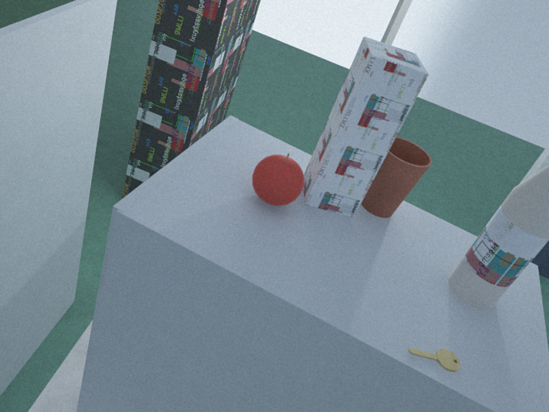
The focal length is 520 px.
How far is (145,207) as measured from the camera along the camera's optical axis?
55.8 centimetres

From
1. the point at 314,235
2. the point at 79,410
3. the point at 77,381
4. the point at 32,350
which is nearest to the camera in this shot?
the point at 314,235

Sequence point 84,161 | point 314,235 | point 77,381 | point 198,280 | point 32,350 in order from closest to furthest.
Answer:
point 198,280, point 314,235, point 77,381, point 84,161, point 32,350

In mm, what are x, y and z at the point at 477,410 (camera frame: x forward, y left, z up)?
(495, -194, -195)

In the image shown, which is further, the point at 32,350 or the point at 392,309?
the point at 32,350

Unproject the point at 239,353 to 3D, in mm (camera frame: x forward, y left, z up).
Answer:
(576, 39, -165)

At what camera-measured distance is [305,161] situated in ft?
2.454

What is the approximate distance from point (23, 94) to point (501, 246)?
3.336 ft

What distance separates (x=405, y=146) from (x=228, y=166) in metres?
0.237

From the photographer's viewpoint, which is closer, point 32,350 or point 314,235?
point 314,235

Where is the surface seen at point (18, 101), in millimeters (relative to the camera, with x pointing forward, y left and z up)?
(1120, 553, 227)

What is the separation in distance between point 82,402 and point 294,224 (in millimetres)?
414

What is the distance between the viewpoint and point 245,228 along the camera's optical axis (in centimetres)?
58.4

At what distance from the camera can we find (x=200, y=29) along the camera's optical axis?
6.870 ft

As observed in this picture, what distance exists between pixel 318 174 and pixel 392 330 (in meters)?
0.206

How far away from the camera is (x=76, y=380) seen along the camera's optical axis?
2.926 feet

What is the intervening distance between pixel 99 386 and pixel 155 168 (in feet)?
6.149

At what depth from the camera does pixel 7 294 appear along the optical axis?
4.741 ft

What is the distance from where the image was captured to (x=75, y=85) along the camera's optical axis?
135.2cm

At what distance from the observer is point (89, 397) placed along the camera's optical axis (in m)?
0.728

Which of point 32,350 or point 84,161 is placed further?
point 32,350

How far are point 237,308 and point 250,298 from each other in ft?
0.078

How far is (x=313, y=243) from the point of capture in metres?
0.603
